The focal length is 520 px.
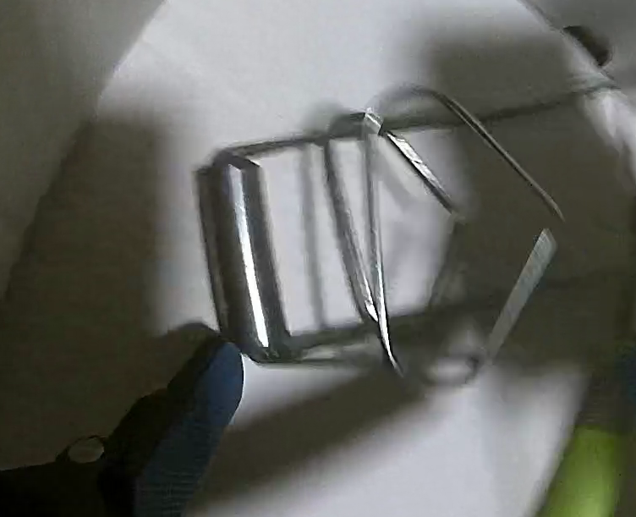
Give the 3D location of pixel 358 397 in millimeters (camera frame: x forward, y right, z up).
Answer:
(146, 10, -40)

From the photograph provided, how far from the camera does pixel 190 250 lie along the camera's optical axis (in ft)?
0.420

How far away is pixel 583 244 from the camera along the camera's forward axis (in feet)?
0.634

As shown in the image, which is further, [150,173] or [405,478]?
[405,478]

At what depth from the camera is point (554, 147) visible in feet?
0.620

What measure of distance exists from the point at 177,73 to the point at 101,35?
0.037 m

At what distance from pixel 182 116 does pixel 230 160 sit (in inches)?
0.68

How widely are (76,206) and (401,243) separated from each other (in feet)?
0.304

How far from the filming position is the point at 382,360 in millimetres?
150

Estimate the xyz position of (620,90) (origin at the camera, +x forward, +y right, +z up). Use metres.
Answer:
(0.210, 0.143, 0.080)

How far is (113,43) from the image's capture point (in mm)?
105

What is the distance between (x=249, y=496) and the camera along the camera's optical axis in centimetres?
13.0

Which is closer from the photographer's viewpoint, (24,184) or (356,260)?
(24,184)

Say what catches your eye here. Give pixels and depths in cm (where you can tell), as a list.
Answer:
- white container (41,60)
- rack (346,263): 14.7 cm

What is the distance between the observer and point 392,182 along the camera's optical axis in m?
0.155

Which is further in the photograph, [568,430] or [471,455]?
[568,430]

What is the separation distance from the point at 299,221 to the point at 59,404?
8.0 centimetres

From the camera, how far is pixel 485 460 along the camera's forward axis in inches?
6.45
